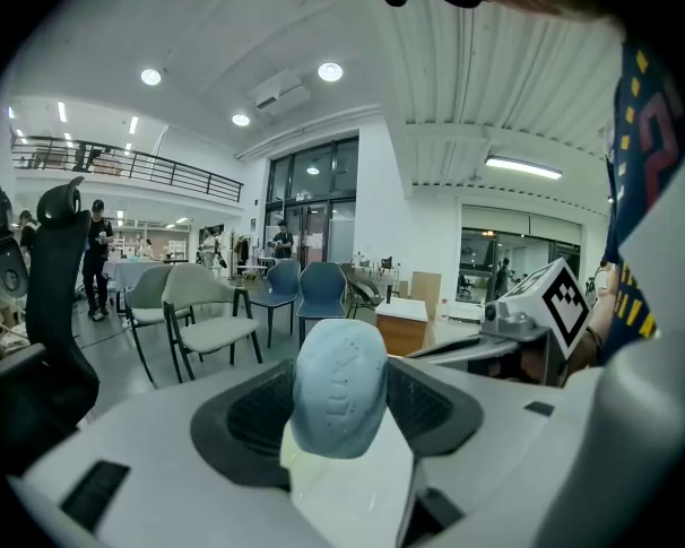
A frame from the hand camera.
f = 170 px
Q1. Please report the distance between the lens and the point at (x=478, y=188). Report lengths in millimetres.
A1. 2840 millimetres

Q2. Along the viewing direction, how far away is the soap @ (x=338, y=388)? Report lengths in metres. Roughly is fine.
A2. 0.08 metres

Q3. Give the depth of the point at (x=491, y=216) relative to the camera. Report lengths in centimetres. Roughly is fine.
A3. 301 centimetres

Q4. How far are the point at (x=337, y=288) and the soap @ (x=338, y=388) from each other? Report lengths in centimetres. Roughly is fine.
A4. 153 centimetres

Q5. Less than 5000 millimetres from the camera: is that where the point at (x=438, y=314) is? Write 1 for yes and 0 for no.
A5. 1

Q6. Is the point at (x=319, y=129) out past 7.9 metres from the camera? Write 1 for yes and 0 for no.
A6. 0

